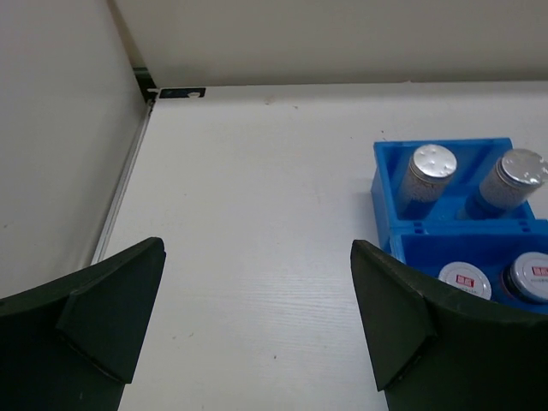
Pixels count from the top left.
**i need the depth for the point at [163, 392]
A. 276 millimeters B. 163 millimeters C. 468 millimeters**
C. 468 millimeters

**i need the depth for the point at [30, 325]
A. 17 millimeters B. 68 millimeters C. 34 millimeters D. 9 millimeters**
B. 68 millimeters

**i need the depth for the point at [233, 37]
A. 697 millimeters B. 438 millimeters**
A. 697 millimeters

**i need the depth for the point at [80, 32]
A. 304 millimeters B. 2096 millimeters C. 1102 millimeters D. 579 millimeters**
D. 579 millimeters

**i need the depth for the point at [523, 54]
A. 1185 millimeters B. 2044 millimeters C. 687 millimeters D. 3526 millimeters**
C. 687 millimeters

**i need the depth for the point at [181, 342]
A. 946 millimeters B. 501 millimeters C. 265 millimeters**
B. 501 millimeters

